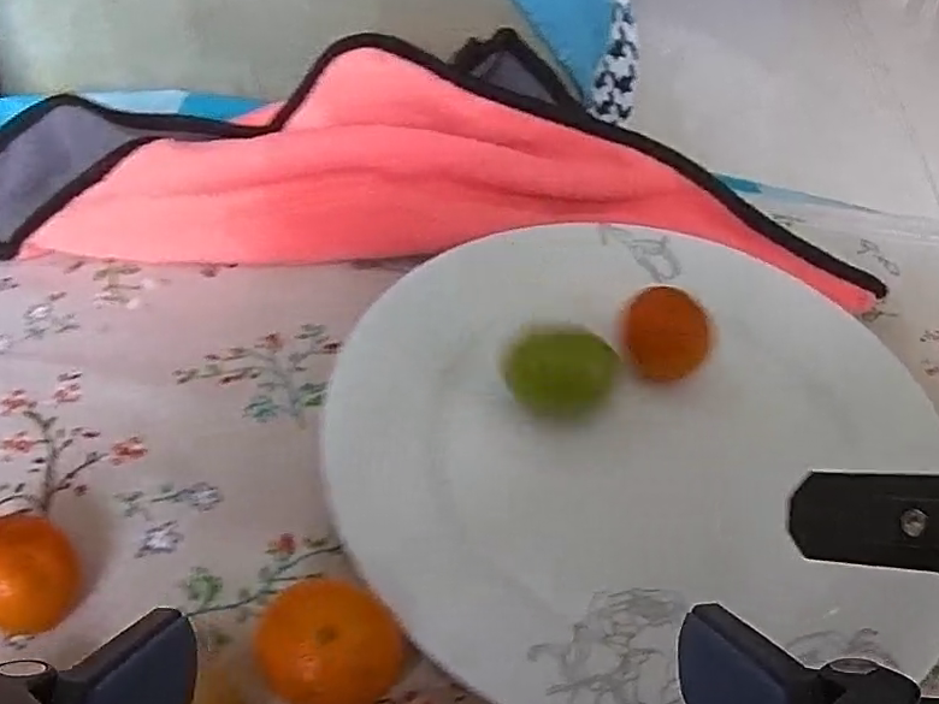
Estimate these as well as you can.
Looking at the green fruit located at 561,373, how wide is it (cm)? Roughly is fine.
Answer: 3
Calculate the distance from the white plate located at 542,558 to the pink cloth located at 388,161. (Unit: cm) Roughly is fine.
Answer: 16
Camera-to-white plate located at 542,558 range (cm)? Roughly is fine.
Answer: 24
